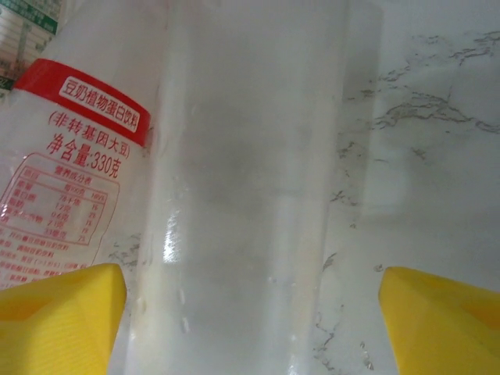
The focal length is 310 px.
Starting at the gripper's fingertips, how far do you go along each camera axis (x right, y up, z forward) to get to the bottle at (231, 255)? Answer in inches as x, y, z. Answer: (-0.3, -0.1, 1.7)
